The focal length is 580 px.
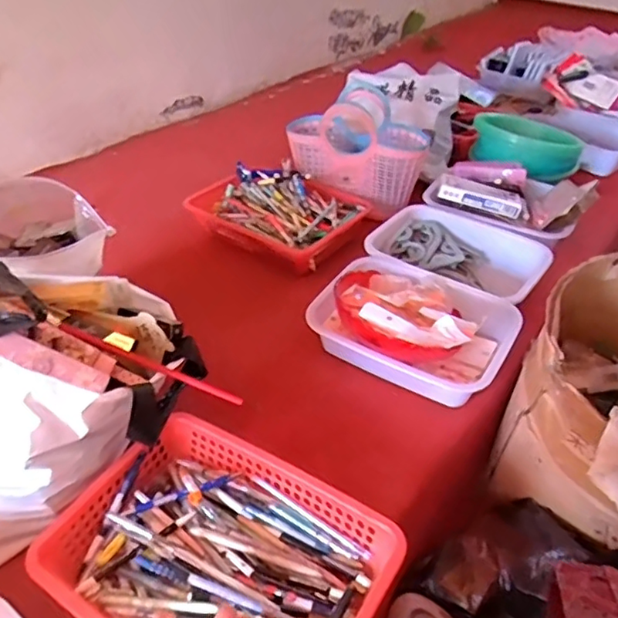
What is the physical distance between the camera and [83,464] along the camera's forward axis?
0.64 metres

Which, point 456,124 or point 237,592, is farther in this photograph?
point 456,124

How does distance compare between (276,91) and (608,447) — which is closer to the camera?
(608,447)

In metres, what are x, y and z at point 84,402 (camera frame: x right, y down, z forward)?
(-0.221, 0.092, 0.568)

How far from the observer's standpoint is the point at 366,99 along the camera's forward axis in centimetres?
115.3

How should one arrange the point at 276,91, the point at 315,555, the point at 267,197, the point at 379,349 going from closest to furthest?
the point at 315,555, the point at 379,349, the point at 267,197, the point at 276,91

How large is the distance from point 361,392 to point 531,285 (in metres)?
0.34

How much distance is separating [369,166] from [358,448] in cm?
55.1

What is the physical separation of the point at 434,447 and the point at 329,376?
0.722 ft

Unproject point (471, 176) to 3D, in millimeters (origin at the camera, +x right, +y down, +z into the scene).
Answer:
(336, -276, 1198)

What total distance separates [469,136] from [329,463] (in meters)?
0.87

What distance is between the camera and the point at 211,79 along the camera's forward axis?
1.84m

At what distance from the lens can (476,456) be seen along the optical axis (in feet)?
3.24

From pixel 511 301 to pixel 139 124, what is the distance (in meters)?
1.20

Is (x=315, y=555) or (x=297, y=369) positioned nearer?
(x=315, y=555)

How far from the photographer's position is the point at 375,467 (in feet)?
3.46

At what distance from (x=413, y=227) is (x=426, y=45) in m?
1.58

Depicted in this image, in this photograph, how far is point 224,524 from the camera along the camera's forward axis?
64.0cm

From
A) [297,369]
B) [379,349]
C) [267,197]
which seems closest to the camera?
[379,349]

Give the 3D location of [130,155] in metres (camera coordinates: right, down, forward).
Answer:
(-0.498, -0.427, 1.610)

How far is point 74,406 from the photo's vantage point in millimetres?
569

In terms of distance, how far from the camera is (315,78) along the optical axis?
6.782 feet

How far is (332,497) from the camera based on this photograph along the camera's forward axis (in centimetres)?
62.6
